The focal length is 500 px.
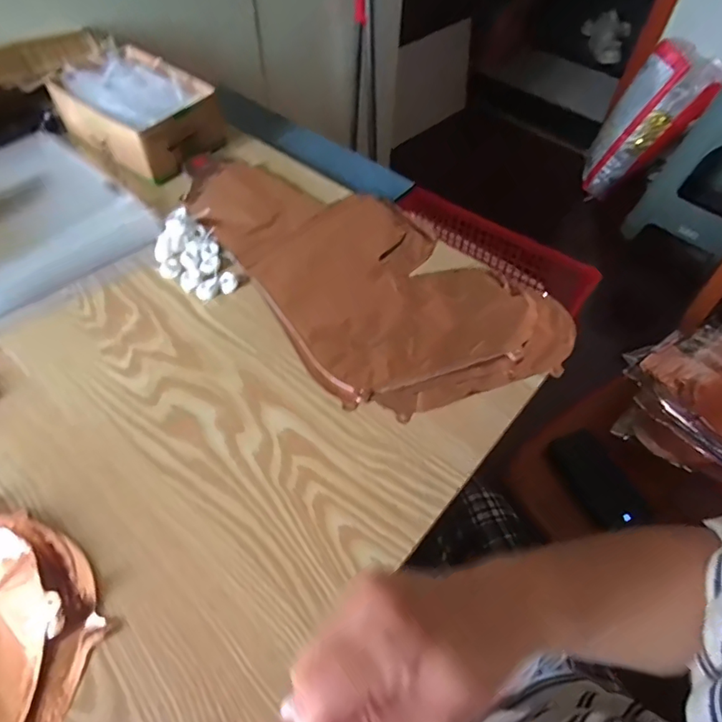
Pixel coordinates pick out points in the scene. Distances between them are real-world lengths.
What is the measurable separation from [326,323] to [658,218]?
1.733 metres

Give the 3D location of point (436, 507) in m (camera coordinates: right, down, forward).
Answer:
(0.059, 0.115, 0.388)

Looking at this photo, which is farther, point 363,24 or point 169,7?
point 363,24

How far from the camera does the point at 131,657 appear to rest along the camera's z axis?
0.329 metres

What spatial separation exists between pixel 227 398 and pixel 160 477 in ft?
0.281

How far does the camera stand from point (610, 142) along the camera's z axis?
73.43 inches

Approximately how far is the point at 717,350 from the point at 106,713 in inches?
35.82

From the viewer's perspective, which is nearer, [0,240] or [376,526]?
[376,526]

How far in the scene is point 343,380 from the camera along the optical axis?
45.1cm

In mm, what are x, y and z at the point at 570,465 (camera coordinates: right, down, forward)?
(311, 155, 735)

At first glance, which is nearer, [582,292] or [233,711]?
[233,711]

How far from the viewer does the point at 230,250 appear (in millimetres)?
543

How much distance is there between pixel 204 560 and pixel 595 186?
6.719 ft

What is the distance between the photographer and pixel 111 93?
613 millimetres

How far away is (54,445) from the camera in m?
0.418

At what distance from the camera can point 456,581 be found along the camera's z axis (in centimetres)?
24.9

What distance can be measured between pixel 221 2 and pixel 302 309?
80.0cm

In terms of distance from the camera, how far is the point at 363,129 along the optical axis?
1309 millimetres

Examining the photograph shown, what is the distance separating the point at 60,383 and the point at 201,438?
0.149 meters

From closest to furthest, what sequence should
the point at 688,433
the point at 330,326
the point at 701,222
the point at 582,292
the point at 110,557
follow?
1. the point at 110,557
2. the point at 330,326
3. the point at 688,433
4. the point at 582,292
5. the point at 701,222

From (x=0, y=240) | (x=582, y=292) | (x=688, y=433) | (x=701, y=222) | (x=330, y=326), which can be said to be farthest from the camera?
(x=701, y=222)

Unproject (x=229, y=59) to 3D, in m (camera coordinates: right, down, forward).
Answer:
(-0.270, -0.620, 1.021)

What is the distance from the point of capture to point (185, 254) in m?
0.538
